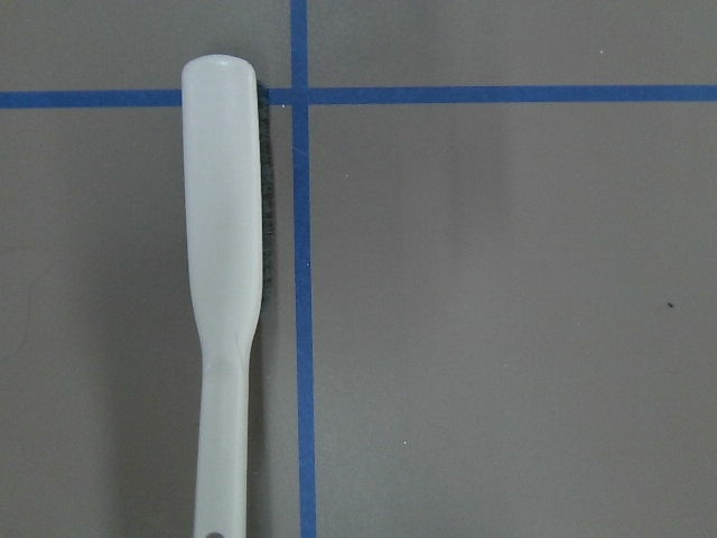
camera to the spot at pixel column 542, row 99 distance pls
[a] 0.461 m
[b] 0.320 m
[b] 0.320 m
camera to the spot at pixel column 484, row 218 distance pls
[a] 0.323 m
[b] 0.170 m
[a] 0.323 m
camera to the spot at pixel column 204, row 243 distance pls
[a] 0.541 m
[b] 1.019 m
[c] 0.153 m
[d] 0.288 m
[d] 0.288 m
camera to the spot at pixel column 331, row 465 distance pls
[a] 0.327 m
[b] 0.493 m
[a] 0.327 m
